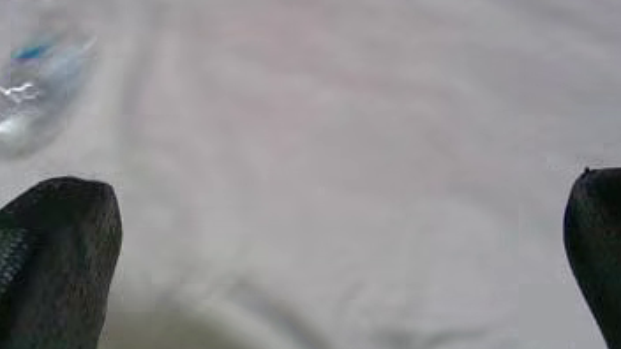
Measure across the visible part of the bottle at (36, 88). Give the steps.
Real size ~ 6.6 cm
Opposite edges: (4, 67), (68, 108)
Apparent size = sqrt((68 - 4)**2 + (108 - 67)**2) = 76 px
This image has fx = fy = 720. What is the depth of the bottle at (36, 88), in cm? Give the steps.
Depth = focal length * real size / apparent size = 720 * 6.6 / 76 = 62.5 cm
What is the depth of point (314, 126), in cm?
63.1
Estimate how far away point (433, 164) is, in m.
0.597
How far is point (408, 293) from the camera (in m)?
0.488
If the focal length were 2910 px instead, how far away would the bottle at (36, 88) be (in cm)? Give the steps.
Depth = focal length * real size / apparent size = 2910 * 6.6 / 76 = 252.7 cm
